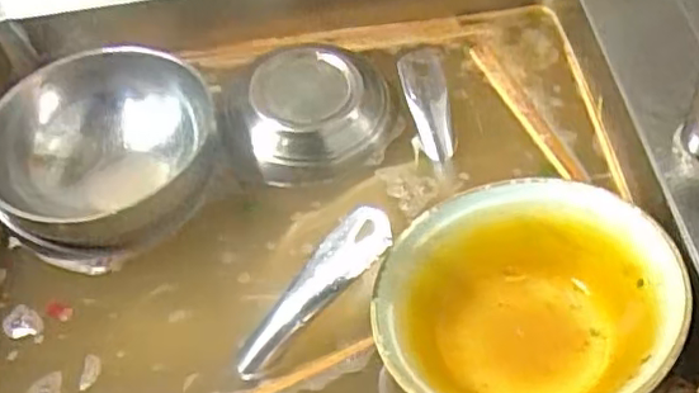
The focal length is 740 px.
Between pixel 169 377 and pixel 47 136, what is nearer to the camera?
pixel 169 377

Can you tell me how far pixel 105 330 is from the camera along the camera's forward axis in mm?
548

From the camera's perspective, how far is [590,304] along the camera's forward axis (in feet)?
1.694

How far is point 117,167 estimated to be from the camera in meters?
0.623

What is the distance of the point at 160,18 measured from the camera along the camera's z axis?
2.315ft

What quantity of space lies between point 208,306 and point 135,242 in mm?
80

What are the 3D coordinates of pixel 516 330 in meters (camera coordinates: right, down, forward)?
(0.120, 0.095, 0.519)

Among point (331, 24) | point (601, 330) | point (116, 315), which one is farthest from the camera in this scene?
point (331, 24)

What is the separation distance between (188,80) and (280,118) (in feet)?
0.273

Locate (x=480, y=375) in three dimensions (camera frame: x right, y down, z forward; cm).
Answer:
(9.0, 12.4, 50.4)

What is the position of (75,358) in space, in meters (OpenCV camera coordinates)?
(-0.191, 0.114, 0.536)

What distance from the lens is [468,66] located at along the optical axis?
65.1cm

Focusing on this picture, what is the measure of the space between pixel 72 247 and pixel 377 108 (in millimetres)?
270

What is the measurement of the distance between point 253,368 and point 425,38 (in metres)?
0.348

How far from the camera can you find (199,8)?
700mm

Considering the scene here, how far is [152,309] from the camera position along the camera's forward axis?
55.0cm

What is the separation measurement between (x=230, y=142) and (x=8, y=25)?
0.245 meters

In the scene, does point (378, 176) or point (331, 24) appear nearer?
point (378, 176)

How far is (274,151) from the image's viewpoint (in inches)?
24.00

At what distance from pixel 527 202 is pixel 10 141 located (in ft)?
1.312

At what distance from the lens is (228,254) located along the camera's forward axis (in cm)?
57.3

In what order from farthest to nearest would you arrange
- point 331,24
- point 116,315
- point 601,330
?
point 331,24 > point 116,315 > point 601,330
